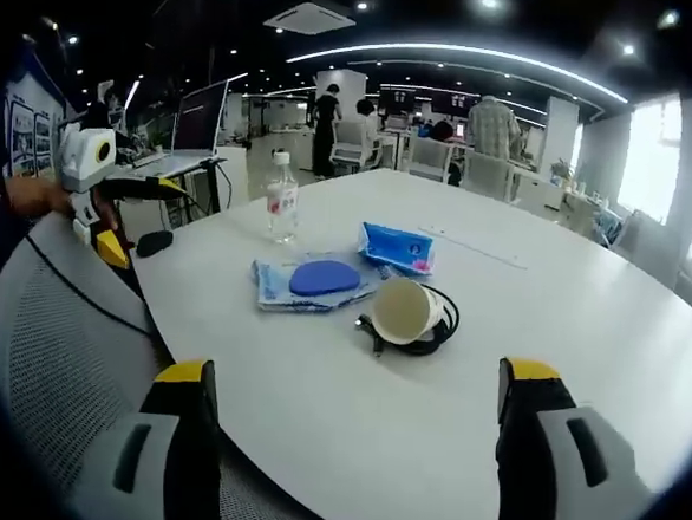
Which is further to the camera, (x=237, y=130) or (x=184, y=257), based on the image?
(x=237, y=130)

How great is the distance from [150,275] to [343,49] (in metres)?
5.236

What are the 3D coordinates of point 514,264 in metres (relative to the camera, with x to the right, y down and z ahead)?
(0.387, 0.011, 0.481)

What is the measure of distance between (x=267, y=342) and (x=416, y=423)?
0.195m

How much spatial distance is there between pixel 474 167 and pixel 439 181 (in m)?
0.565

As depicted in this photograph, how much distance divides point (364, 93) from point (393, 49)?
4.697 ft

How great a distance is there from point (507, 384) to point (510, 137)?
9.124 feet

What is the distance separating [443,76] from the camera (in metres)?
4.221

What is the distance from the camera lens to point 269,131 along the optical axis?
493.1 cm

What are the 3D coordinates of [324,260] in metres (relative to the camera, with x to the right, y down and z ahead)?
(-0.038, 0.001, 0.432)

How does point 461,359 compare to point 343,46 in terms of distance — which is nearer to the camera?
point 461,359

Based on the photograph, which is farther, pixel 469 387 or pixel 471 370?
pixel 471 370

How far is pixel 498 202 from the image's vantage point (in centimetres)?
93.3

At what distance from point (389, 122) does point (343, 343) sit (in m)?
3.848

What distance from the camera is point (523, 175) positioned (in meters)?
2.240

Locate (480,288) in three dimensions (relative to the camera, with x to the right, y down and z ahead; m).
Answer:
(0.240, 0.053, 0.400)

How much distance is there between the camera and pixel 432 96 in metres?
2.710

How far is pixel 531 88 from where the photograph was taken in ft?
10.862

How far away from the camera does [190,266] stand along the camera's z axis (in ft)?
1.323

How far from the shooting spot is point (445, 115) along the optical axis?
2723 millimetres

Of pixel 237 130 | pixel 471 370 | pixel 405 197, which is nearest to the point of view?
pixel 471 370

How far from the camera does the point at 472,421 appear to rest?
196 mm

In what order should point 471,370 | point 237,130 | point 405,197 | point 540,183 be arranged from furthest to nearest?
point 237,130 > point 540,183 > point 405,197 > point 471,370
